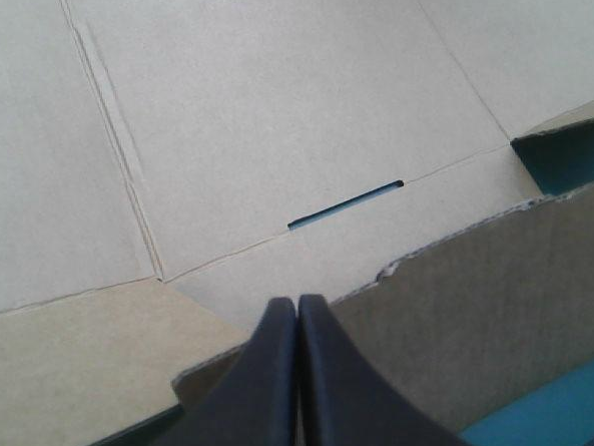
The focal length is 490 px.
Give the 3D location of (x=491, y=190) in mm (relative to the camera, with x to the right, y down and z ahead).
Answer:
(92, -15, 237)

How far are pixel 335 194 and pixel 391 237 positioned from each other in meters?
0.03

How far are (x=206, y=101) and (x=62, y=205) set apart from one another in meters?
0.08

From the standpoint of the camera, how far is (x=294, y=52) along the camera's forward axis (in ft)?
0.83

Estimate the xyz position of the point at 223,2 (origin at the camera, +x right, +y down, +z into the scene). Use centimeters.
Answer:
(-3.9, -11.7, 25.8)

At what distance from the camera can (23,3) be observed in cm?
24.9

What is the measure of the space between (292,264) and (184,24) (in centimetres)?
13.7

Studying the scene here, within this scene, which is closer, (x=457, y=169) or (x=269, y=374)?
(x=269, y=374)

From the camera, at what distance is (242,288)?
216mm

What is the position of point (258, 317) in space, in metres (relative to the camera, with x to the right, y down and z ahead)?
(-0.016, 0.040, 0.212)

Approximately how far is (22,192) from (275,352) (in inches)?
7.05

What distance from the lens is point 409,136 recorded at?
243mm

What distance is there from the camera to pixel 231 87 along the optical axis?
244 mm

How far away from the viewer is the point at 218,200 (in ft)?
0.74

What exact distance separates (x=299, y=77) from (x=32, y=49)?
13.2 cm

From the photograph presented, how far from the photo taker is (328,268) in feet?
0.72

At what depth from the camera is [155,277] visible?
0.21m

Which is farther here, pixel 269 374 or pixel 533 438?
pixel 533 438

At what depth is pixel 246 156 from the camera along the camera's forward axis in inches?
9.20

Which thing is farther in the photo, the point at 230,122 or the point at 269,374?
the point at 230,122
